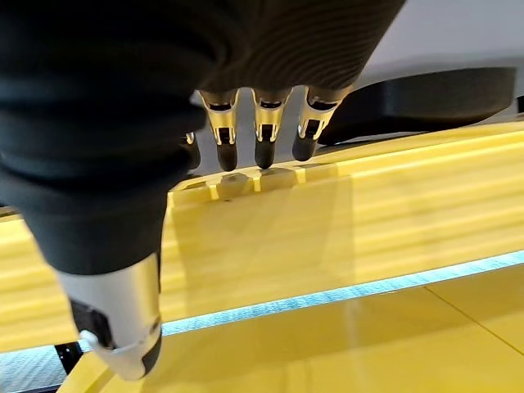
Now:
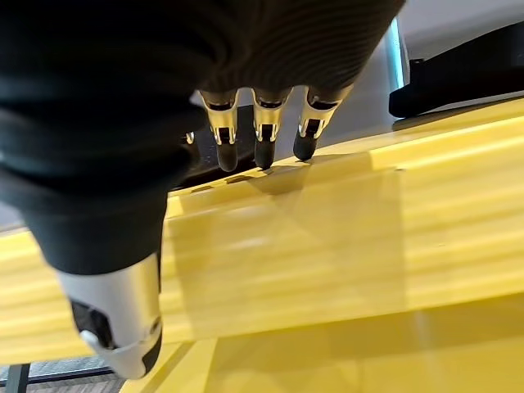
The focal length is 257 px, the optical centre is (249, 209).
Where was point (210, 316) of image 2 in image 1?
hidden
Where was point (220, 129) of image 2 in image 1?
on the gripper
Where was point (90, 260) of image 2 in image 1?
on the gripper
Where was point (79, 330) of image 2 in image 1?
on the gripper
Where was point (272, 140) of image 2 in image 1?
on the gripper
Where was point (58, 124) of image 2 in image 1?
on the gripper
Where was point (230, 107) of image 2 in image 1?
on the gripper
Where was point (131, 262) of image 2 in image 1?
on the gripper
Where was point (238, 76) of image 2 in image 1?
on the gripper
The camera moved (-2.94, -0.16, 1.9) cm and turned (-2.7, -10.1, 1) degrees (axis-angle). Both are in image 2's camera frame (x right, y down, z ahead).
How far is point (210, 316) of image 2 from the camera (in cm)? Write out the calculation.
Match in image 1: hidden, so can't triangulate
Depth by eye ≈ 11.8 cm
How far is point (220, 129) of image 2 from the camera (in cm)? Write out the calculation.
Match in image 1: it moves with the camera, so can't triangulate
Depth by eye ≈ 15.8 cm
